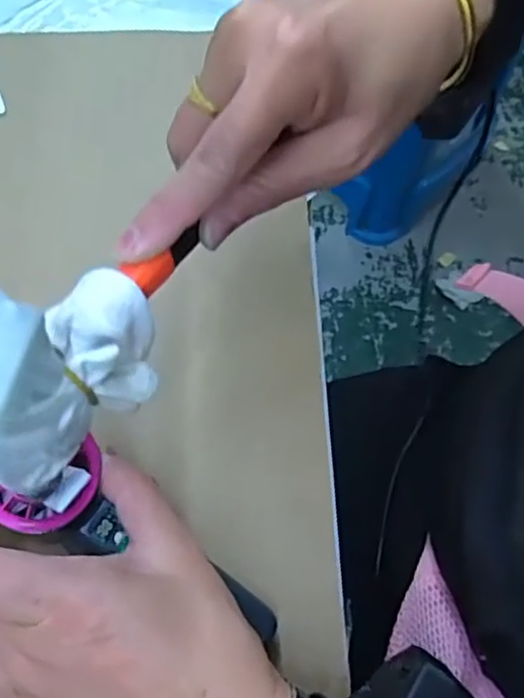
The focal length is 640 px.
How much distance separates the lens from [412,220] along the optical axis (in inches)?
50.05

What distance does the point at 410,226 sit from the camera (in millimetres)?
1269

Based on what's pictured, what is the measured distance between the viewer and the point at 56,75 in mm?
471

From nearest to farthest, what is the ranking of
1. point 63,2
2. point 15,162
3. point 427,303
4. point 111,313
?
point 111,313
point 63,2
point 15,162
point 427,303

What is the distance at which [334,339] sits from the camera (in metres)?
1.191

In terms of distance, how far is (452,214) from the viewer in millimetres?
1290

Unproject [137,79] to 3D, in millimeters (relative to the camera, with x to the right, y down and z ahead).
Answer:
(-95, -203, 482)

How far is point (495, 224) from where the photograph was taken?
4.292 feet

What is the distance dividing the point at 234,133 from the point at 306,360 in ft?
0.621

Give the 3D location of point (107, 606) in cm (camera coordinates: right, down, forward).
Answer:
(-5.5, 9.1, 21.9)

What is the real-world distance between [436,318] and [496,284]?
796mm

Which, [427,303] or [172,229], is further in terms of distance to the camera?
[427,303]

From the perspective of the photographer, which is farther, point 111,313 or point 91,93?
point 91,93

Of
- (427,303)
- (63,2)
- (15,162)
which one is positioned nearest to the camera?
(63,2)

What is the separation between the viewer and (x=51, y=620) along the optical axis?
21.2 centimetres

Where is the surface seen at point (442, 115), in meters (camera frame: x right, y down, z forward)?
(0.086, -0.114, 0.336)

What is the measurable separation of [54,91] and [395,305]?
2.830 ft

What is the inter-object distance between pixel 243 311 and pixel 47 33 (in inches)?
9.87

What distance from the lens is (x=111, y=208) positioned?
54.9 cm

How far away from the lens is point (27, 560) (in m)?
0.221

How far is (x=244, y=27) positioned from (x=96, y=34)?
0.262 metres
